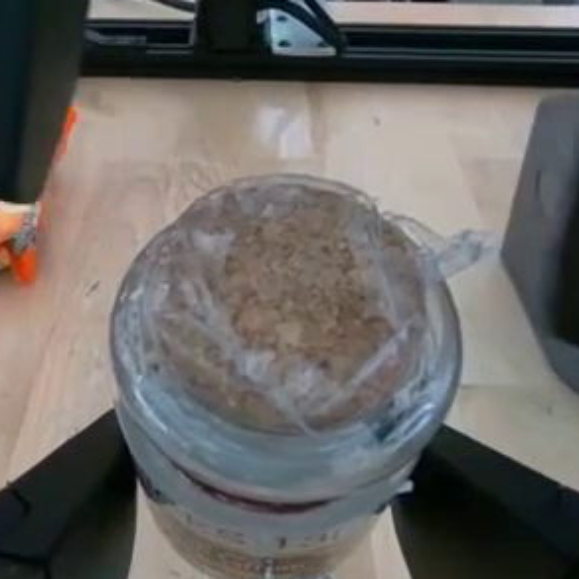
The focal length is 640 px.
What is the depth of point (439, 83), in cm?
49.8
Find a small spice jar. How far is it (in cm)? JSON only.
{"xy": [287, 336], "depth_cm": 6.2}
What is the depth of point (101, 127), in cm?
45.3
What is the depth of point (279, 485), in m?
0.061
